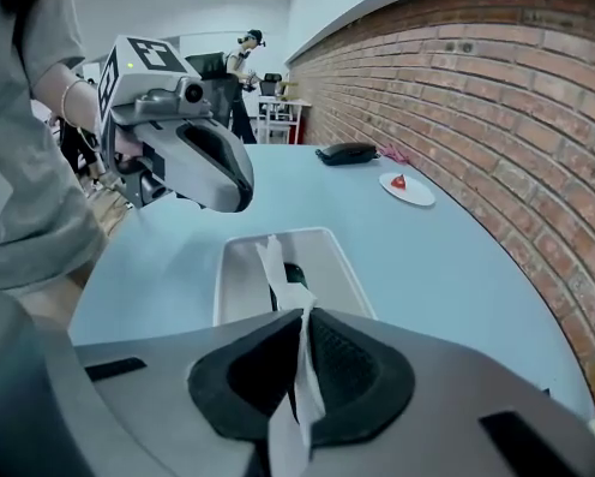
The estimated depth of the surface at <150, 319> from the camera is 6.9 inches.
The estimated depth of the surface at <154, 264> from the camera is 8.8 inches.
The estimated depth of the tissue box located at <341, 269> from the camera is 9.5 inches.
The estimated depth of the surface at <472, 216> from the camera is 14.5 inches.
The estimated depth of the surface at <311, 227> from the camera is 11.7 inches.
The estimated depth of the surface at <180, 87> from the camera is 4.6 inches.
